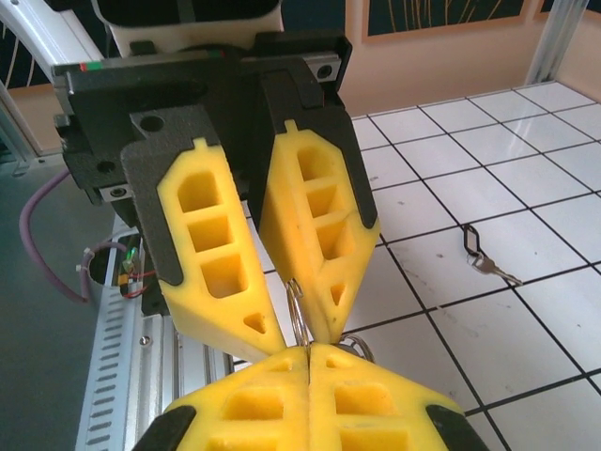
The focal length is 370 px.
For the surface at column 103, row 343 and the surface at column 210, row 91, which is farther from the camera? the surface at column 103, row 343
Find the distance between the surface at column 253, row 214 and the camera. 15.7 centimeters
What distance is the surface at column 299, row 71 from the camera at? 12.1 centimeters
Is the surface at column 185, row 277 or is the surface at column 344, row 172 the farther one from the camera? the surface at column 344, row 172
